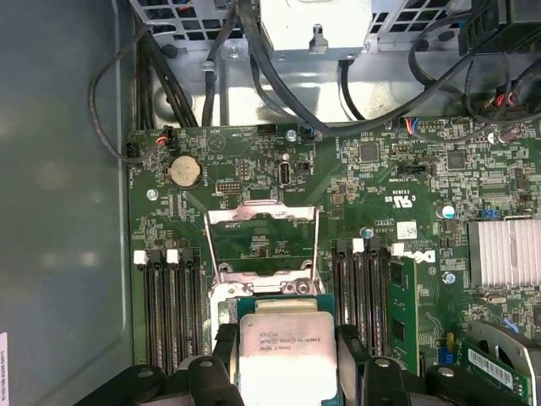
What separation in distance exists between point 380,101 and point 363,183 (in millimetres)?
64

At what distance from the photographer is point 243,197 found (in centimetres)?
22.4

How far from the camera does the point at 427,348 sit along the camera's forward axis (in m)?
0.220

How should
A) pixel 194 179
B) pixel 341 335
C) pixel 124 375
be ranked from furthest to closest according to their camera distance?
pixel 194 179, pixel 341 335, pixel 124 375

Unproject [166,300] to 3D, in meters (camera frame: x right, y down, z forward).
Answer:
(-0.066, 0.061, 0.219)

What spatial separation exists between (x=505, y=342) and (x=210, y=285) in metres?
0.168

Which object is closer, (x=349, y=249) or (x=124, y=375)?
(x=124, y=375)

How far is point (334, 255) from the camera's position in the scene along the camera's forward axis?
21.9cm

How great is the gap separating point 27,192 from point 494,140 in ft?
0.879

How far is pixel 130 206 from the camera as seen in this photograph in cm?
22.4

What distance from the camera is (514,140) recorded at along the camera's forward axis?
0.223m

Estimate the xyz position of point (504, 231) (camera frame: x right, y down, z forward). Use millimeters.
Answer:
(151, 16, 213)

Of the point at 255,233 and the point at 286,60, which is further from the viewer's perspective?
the point at 255,233

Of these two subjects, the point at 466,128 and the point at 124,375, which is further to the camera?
the point at 466,128

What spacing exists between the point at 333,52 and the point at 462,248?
0.157 m

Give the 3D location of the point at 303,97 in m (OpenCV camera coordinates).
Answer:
(0.025, -0.078, 0.239)

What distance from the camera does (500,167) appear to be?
0.223 metres

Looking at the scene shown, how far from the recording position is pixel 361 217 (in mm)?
223

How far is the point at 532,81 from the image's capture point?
0.735 ft

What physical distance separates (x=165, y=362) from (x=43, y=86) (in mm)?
174

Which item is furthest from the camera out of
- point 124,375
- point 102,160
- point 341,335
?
point 102,160

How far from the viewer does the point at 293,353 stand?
0.149m

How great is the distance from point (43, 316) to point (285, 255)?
13.5cm
